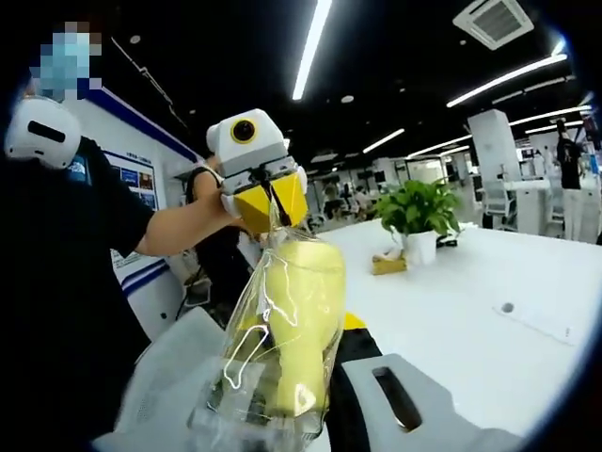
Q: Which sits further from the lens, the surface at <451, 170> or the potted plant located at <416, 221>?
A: the surface at <451, 170>
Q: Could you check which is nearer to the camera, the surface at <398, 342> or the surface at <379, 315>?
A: the surface at <398, 342>
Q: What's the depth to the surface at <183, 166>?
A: 2.71 meters
